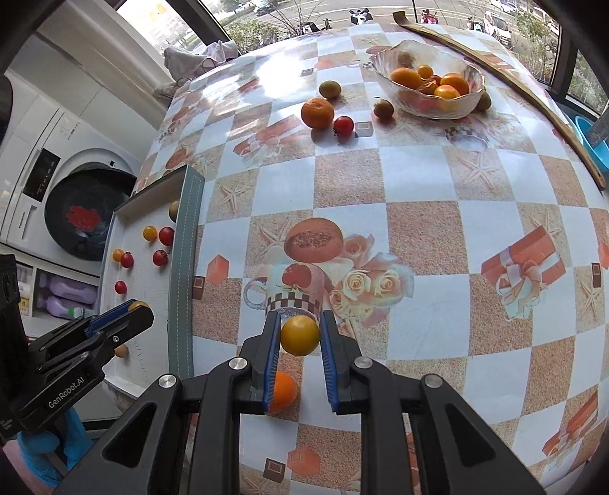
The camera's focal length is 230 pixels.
What's the camera depth reading for the spot at (123, 270), in inches?
About 12.0 inches.
Is the camera closer to the yellow tomato located at (300, 335) than to the spot at (216, 94)? Return a boolean.
True
The spot at (239, 107) or the spot at (378, 337), which one's closer?
The spot at (378, 337) is closer.
